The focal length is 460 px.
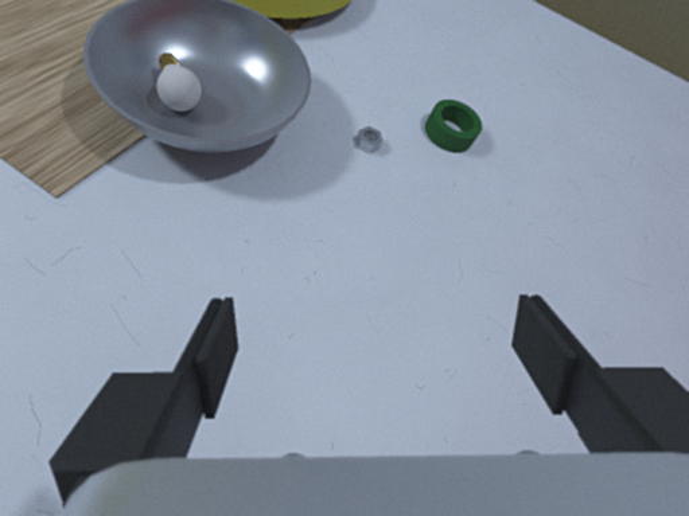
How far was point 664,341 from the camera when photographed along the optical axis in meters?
0.373

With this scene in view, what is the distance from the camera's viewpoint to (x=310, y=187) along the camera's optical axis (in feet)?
1.170

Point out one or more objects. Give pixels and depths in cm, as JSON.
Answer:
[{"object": "bulb", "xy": [176, 83], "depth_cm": 32.7}, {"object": "nut", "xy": [372, 136], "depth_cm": 39.5}, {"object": "bowl", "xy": [225, 62], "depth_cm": 38.4}]

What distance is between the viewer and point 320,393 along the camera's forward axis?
281 mm

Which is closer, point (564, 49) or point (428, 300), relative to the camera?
point (428, 300)

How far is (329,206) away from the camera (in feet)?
1.157

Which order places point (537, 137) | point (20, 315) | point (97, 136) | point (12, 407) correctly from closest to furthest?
point (12, 407)
point (20, 315)
point (97, 136)
point (537, 137)

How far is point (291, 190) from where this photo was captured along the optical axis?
351mm

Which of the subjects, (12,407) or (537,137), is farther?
(537,137)

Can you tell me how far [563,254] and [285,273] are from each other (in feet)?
0.779

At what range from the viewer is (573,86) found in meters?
0.526

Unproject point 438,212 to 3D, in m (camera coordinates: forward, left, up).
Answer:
(0.378, -0.076, 0.037)

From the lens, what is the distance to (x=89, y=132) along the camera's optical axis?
12.87 inches

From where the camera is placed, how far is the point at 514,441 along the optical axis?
0.978 feet

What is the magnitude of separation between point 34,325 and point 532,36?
583 mm

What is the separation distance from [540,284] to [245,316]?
0.232 meters

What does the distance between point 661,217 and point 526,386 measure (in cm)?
25.9

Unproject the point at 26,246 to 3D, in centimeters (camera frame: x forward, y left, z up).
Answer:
(27.9, 19.1, 0.7)
